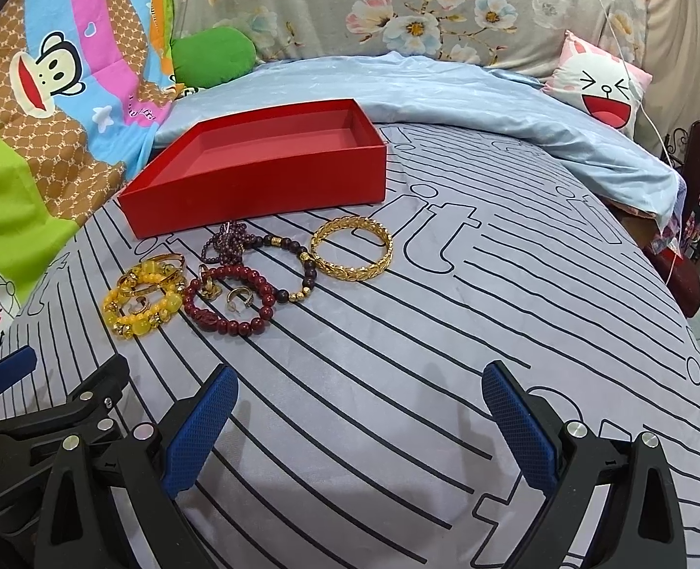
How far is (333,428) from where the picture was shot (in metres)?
0.13

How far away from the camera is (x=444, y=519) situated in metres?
0.09

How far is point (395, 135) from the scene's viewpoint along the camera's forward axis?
1.246 ft

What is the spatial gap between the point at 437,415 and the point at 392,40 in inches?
48.80

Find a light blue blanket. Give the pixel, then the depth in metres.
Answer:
(457,96), 0.490 metres

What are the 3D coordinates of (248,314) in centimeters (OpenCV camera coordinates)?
(-6.1, 1.8, 17.5)

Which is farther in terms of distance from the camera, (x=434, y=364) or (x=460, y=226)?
(x=460, y=226)

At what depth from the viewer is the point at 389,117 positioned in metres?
0.41

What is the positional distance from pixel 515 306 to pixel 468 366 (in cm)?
5.5

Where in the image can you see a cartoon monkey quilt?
(41, 115)

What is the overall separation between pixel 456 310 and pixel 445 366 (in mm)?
38

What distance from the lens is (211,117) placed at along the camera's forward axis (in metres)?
0.41

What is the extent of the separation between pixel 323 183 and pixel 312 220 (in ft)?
0.10

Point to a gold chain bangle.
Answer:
(351, 248)

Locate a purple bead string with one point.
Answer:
[227,245]

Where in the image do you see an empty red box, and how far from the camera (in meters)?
[261,184], 0.221 meters

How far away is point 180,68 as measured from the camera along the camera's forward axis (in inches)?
27.45

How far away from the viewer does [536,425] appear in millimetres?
68

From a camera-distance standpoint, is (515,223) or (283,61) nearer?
(515,223)

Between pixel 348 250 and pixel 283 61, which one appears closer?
pixel 348 250

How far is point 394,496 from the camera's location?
4.00 inches

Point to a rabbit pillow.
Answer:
(598, 86)

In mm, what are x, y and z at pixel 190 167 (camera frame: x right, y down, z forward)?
(-214, -154, 342)
